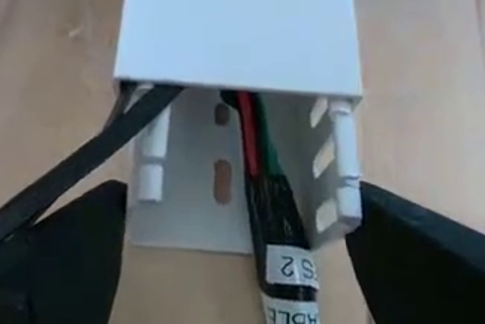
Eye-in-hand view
Operator question: is the small white tag @ (289, 269) to the gripper's left in this view?
Answer: Nope
Should the arm shift up or down, in the image from its camera, to be aimed at the small white tag @ (289, 269)?
Answer: It's down.
What's the z-distance of the small white tag @ (289, 269) from the camera? A rough figure will do.
Answer: I'd estimate 5 in.
